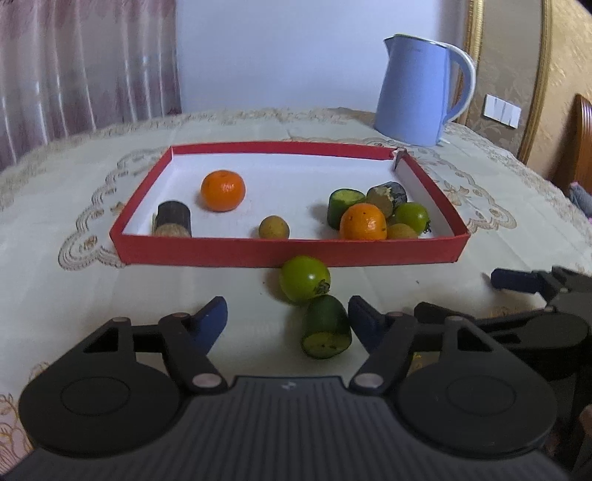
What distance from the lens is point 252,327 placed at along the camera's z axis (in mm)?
173

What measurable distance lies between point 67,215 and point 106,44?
86.3cm

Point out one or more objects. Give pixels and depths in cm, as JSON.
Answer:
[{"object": "green tomato", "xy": [304, 280], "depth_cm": 17.4}]

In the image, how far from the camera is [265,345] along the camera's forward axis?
162mm

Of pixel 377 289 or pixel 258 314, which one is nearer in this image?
pixel 258 314

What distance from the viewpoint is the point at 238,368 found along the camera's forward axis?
14.8cm

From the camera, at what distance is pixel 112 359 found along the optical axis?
0.060 metres

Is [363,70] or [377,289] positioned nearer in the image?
[377,289]

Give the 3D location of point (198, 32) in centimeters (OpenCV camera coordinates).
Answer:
(-40.2, -90.4, 93.9)

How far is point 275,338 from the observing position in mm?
167

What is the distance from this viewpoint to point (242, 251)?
0.655ft

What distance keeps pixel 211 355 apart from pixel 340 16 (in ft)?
3.833

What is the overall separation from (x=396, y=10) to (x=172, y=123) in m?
0.930

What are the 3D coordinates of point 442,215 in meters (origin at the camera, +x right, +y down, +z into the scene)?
(0.161, -0.020, 0.257)

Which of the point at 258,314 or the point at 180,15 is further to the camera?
the point at 180,15

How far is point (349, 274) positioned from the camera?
215mm

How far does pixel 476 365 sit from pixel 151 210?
0.960 feet

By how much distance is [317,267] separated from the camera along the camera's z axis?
17.8cm
